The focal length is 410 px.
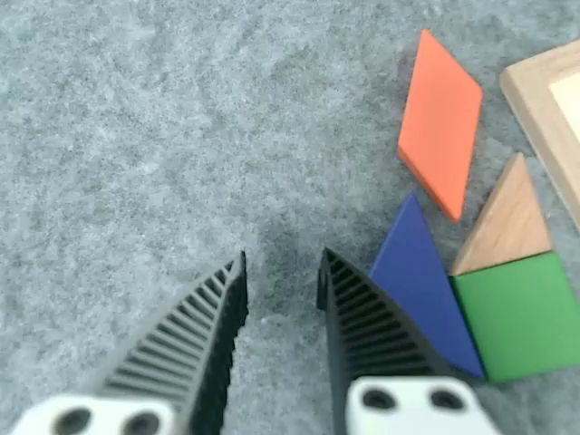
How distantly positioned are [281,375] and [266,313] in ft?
0.083

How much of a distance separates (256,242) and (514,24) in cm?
14.5

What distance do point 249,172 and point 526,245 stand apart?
0.114 metres

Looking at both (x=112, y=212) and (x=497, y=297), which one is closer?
(x=497, y=297)

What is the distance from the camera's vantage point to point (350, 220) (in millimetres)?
172

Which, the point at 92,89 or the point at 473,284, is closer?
the point at 473,284

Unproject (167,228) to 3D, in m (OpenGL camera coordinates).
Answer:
(-0.054, -0.003, -0.180)

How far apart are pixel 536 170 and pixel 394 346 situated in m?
0.112

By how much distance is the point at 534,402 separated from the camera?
0.149 m

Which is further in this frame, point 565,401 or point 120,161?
point 120,161

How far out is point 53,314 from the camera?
0.591 feet

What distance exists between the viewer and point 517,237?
0.509ft

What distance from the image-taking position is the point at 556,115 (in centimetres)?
15.7

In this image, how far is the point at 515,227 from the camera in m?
0.156

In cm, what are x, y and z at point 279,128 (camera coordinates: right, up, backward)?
(-0.4, 4.1, -18.2)

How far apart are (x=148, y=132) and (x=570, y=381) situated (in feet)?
0.652

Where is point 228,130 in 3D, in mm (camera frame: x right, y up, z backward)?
(-27, 41, -184)

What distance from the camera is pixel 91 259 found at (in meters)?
0.182

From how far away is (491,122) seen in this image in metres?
0.171

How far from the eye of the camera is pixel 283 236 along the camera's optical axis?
0.571 ft

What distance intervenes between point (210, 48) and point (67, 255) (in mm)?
115
